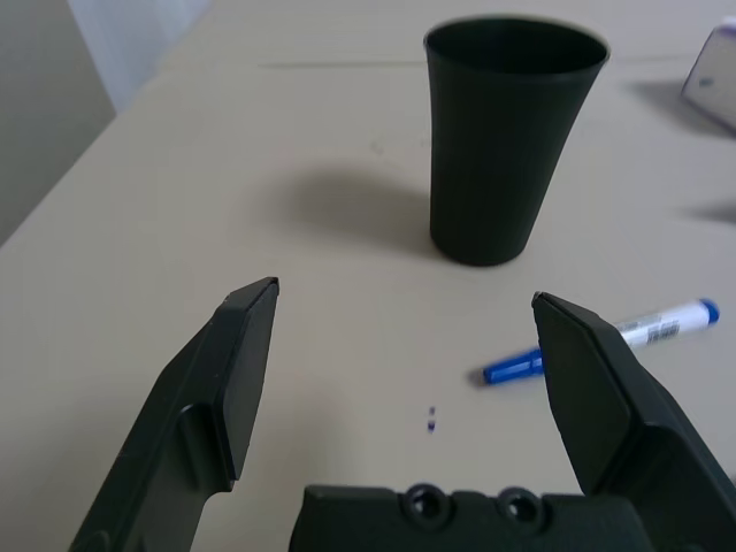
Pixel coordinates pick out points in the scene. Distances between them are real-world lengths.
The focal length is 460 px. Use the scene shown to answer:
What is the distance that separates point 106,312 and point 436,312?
0.224m

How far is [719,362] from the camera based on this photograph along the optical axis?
0.780 feet

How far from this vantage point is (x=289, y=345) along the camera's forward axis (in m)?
0.275

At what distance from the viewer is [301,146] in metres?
0.433

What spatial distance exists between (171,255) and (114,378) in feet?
0.352

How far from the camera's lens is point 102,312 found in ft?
1.014

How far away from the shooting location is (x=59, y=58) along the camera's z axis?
0.962 metres

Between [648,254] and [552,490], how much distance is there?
0.175 m

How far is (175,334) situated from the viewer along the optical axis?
0.289 meters

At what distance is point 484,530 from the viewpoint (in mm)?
55

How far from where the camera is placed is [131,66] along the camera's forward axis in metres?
1.072

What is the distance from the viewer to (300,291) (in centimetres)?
30.5

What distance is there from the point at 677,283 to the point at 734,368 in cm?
6.0

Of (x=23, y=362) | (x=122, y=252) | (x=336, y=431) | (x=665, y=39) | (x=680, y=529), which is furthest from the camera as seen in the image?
(x=665, y=39)

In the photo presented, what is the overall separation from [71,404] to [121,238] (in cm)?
15.1

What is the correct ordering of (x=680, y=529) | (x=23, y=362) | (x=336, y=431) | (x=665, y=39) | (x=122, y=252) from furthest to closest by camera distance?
(x=665, y=39), (x=122, y=252), (x=23, y=362), (x=336, y=431), (x=680, y=529)

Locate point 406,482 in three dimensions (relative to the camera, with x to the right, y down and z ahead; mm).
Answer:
(18, 96, 214)

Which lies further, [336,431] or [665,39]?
[665,39]

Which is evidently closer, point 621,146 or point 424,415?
point 424,415

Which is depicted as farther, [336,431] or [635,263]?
[635,263]

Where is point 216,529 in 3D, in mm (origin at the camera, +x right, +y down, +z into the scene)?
(-70, 114, 206)

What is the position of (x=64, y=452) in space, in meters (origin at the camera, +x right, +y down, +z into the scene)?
(-0.162, 0.092, 0.239)

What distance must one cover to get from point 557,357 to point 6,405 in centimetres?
30.6
